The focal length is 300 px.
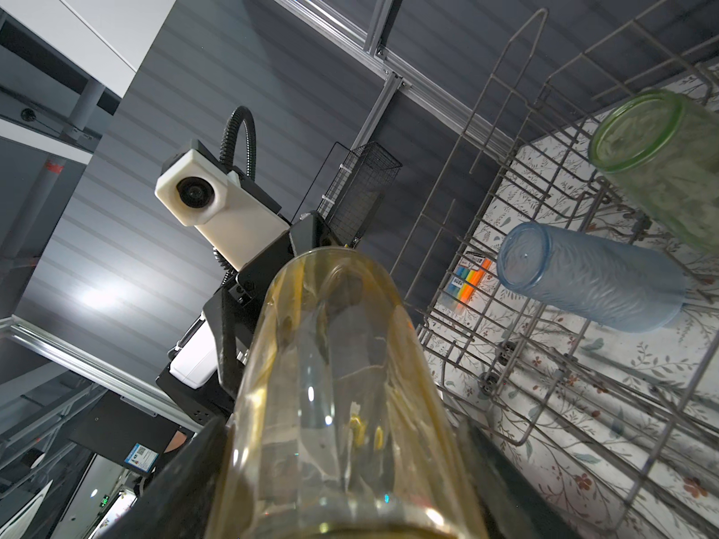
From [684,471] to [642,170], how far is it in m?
0.24

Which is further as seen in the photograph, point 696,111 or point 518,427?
point 518,427

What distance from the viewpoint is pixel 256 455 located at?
0.07 metres

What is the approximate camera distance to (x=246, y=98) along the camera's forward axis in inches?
29.73

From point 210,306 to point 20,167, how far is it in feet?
9.38

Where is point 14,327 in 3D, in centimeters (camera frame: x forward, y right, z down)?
(69.0, -84.0, 13.2)

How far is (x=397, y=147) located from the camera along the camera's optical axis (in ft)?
2.75

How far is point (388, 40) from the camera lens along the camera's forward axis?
752 millimetres

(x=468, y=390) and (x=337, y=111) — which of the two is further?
(x=337, y=111)

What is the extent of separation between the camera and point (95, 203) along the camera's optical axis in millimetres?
714

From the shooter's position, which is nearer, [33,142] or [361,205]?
[361,205]

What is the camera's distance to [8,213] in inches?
77.39

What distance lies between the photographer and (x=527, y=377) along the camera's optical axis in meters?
0.45

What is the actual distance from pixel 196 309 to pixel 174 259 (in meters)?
0.13

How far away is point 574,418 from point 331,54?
869mm

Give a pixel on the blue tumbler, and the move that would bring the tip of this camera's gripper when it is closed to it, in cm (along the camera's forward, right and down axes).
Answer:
(590, 276), offset (19.0, 21.4, -4.3)

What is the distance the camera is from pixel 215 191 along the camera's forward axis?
7.06 inches

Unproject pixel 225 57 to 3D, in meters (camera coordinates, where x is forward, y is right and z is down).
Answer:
(0.738, -0.341, -0.505)
